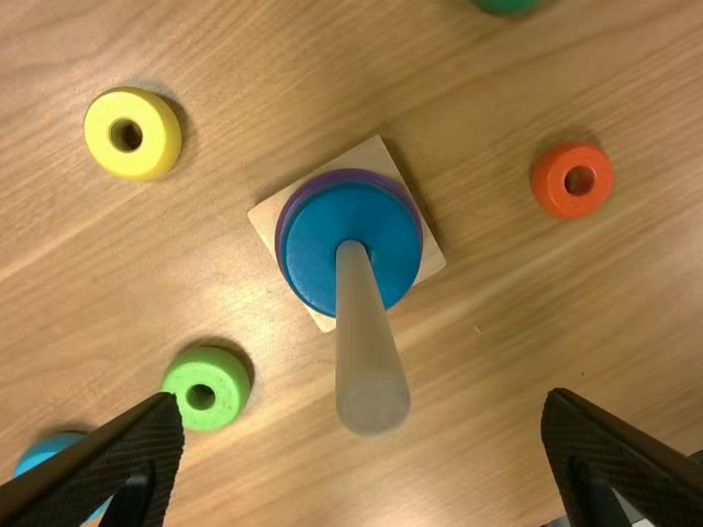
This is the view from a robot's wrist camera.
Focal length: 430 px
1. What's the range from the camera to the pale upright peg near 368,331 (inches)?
Maybe 4.3 inches.
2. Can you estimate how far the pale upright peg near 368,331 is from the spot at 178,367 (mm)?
approx 189 millimetres
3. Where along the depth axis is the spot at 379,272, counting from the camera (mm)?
I'd say 205 millimetres.
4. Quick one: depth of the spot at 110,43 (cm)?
It's 22.8 centimetres away.
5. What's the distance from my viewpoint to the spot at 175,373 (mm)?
I'd estimate 256 millimetres.
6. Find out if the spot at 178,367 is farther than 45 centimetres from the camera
no
